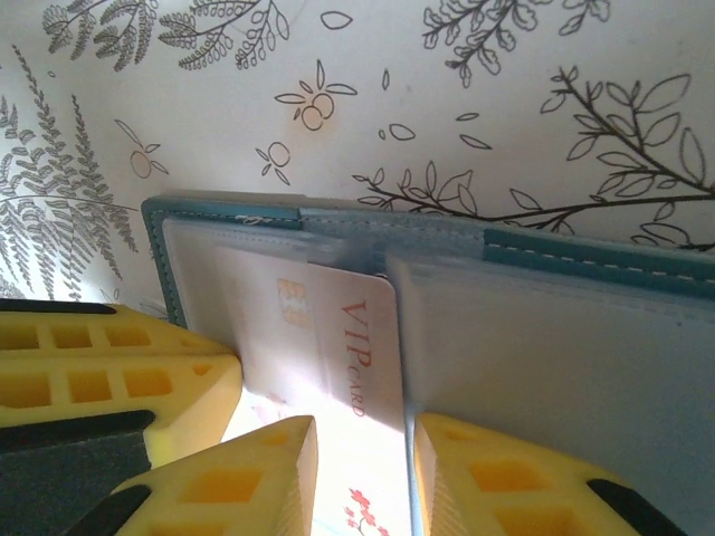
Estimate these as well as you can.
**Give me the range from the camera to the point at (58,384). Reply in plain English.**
9.0 cm from the camera.

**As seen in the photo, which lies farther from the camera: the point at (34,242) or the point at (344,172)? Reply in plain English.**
My answer is the point at (34,242).

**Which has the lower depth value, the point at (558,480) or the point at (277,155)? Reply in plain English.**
The point at (558,480) is nearer.

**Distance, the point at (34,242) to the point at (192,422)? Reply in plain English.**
I get 13.5 cm.

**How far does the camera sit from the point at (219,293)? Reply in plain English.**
The camera is 11.5 cm from the point at (219,293).

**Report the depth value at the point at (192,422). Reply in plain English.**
Approximately 9.9 cm.

